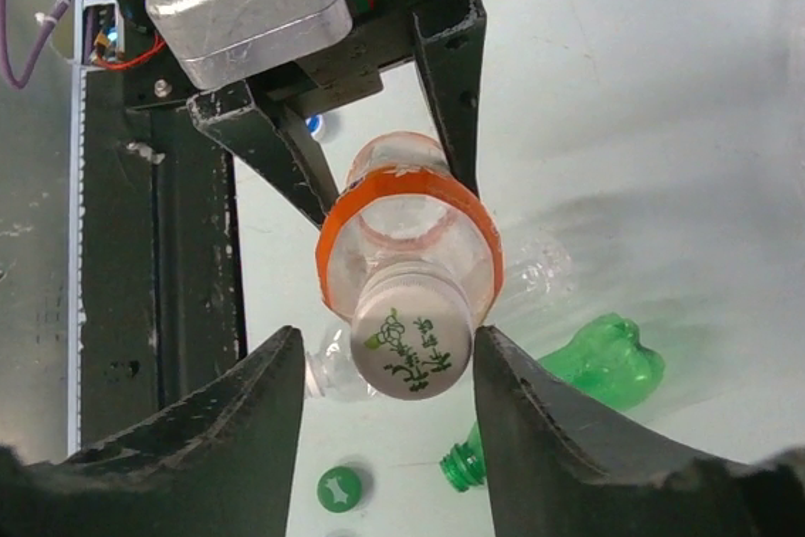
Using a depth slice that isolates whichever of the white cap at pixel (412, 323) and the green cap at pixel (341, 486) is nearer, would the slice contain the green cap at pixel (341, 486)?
No.

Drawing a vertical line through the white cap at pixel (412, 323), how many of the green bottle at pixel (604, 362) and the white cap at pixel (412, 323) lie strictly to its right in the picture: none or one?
One.

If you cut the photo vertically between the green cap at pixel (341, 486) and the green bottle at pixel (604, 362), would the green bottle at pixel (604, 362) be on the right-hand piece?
Yes.

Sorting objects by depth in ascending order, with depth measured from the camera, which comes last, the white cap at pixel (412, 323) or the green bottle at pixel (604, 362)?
The green bottle.

